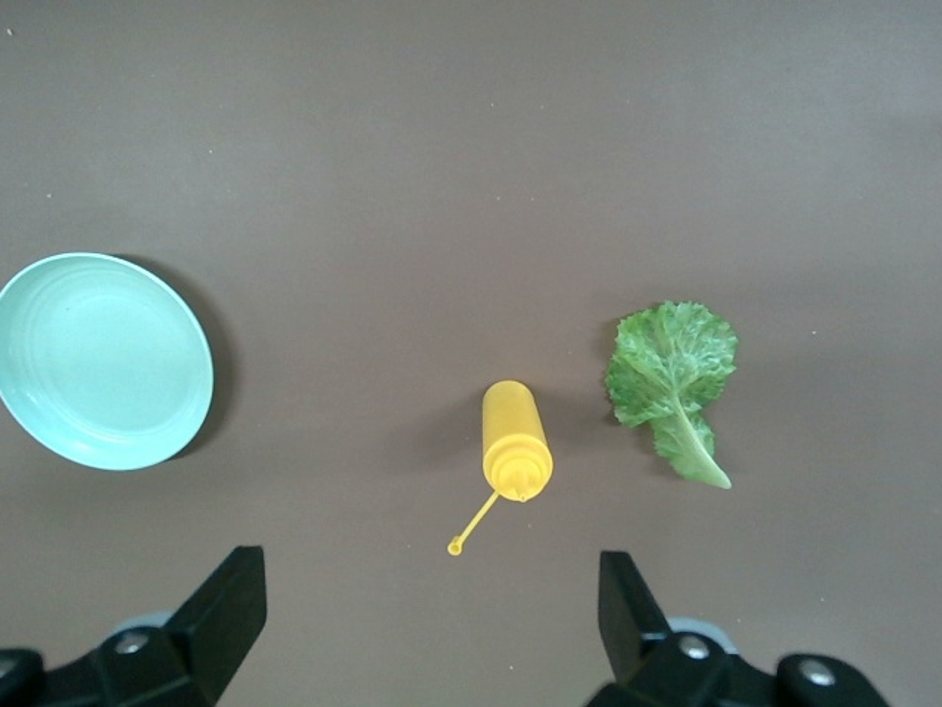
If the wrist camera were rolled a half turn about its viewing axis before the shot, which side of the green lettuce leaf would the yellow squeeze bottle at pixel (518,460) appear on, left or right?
right

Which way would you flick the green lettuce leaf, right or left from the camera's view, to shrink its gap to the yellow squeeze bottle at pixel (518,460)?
left

